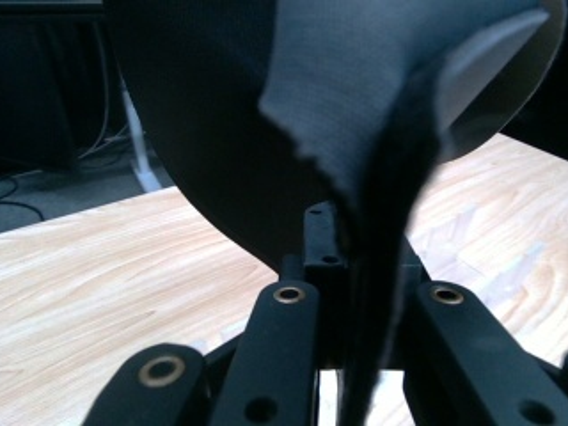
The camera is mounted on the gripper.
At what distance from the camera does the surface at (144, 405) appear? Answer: Roughly 0.052 meters
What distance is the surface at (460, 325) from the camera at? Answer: Roughly 0.063 meters
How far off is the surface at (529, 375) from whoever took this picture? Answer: Roughly 0.052 meters
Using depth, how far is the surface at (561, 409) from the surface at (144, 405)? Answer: Roughly 0.055 meters
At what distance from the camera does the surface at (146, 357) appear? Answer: Roughly 0.061 meters
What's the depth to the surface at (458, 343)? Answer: Roughly 0.059 meters
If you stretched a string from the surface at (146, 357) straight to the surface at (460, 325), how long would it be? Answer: Roughly 0.051 meters
